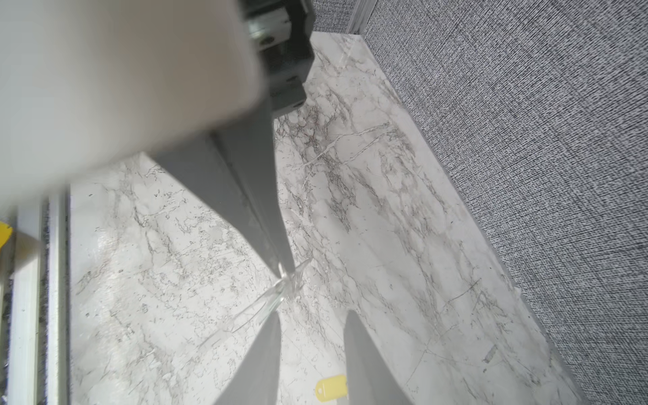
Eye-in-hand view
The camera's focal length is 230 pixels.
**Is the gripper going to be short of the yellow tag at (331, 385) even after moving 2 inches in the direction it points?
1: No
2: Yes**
2: Yes

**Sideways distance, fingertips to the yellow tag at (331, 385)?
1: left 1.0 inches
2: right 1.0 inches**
2: right 1.0 inches

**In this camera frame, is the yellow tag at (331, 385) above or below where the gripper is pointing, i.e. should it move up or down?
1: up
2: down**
2: down

